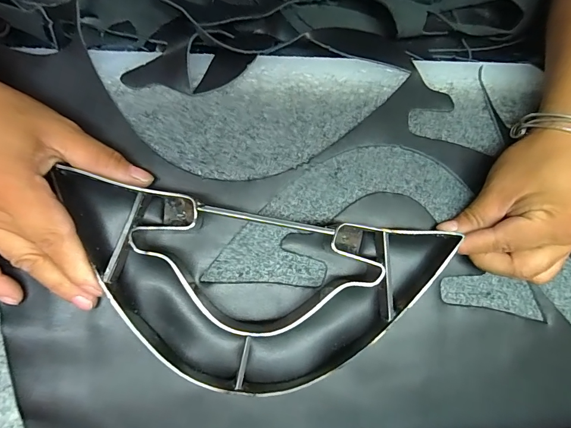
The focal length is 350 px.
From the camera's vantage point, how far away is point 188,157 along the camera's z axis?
0.265 m

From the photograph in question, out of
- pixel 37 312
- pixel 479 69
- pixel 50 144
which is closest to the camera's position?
pixel 50 144

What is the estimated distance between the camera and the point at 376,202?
0.907ft

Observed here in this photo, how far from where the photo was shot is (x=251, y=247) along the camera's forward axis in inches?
10.42

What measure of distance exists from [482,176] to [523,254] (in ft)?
0.245

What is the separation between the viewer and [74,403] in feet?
0.790

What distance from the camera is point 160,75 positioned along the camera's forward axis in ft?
0.873

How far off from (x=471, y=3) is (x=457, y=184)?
17.2 cm

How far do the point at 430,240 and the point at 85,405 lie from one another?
268mm

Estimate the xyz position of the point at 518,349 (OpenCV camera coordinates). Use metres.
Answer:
(0.188, 0.109, 0.278)

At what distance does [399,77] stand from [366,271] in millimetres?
159

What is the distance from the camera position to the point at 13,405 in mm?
241

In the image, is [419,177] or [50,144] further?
[419,177]

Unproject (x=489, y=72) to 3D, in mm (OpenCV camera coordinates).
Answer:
(171, -118, 290)

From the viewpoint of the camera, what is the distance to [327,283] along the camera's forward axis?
0.268 metres

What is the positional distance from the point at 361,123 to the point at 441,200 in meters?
0.090

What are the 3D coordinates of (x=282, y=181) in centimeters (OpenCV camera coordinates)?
(-0.2, -2.5, 27.1)

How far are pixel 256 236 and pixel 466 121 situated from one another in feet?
0.649

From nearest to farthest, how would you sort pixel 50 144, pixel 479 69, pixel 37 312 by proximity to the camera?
pixel 50 144 < pixel 37 312 < pixel 479 69

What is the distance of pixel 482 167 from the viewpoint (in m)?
0.287

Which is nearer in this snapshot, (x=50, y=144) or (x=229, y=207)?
(x=50, y=144)

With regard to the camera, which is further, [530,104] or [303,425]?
[530,104]

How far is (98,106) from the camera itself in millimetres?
260
